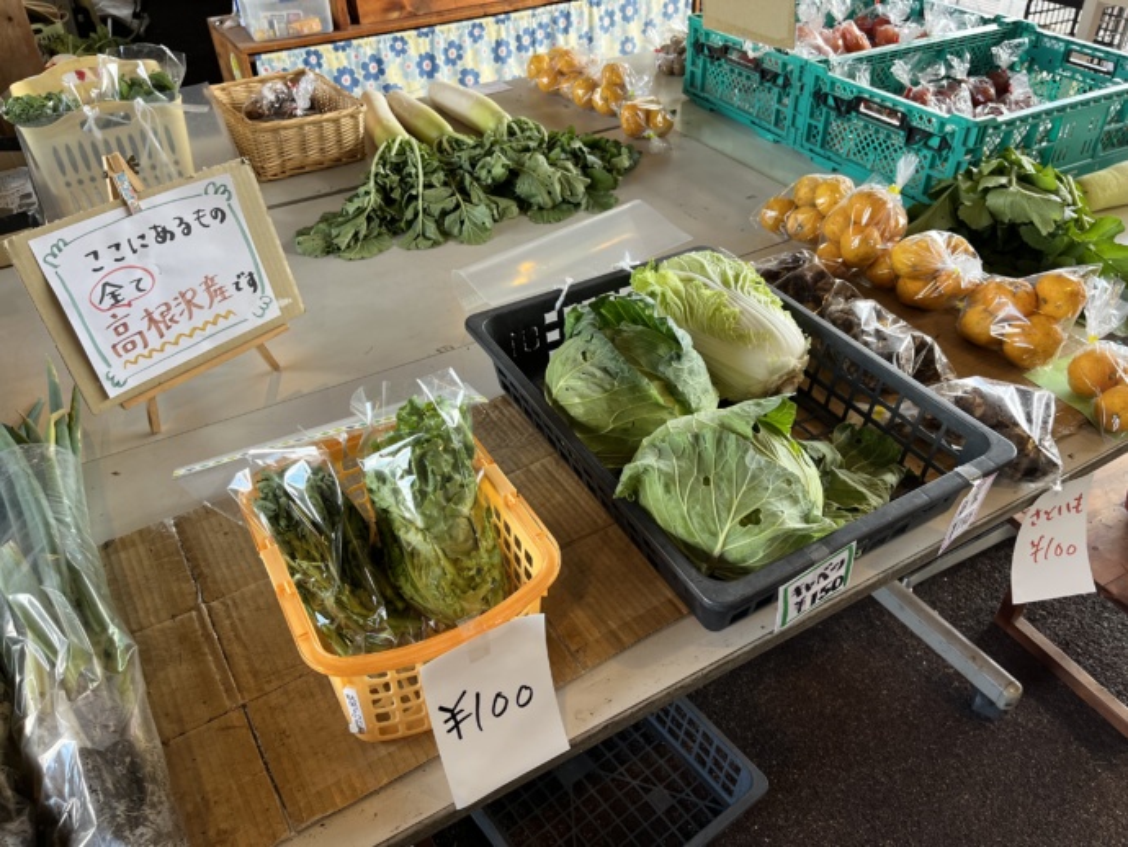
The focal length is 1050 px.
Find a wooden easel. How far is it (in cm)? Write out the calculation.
Location: (128, 197)
Edge pixels: (111, 154), (206, 370)
Span in pixels = sqrt((206 - 111)^2 + (370 - 154)^2) = 236 px
True span ≈ 25.2 cm
Distance from the camera = focal length * true span / span in pixels = 1050 * 25.2 / 236 = 112.1 cm
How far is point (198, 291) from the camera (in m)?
1.208
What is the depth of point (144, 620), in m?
1.001
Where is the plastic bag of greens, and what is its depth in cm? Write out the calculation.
Location: (432, 501)
Edge pixels: (419, 383), (458, 622)
Span in pixels = sqrt((458 - 419)^2 + (622 - 383)^2) = 242 px
True span ≈ 20.8 cm
Distance from the camera = focal length * true span / span in pixels = 1050 * 20.8 / 242 = 90.2 cm
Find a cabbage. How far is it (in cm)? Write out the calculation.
Location: (756, 484)
Edge pixels: (615, 494), (903, 471)
Span in pixels = sqrt((903 - 615)^2 + (494 - 471)^2) = 289 px
True span ≈ 25.9 cm
Distance from the camera = focal length * true span / span in pixels = 1050 * 25.9 / 289 = 94.1 cm
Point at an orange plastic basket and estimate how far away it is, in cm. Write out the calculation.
Location: (398, 669)
Edge pixels: (319, 672), (535, 515)
Span in pixels = sqrt((535 - 319)^2 + (672 - 515)^2) = 267 px
True span ≈ 22.3 cm
Distance from the camera = focal length * true span / span in pixels = 1050 * 22.3 / 267 = 87.7 cm
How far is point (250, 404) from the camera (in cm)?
131.9
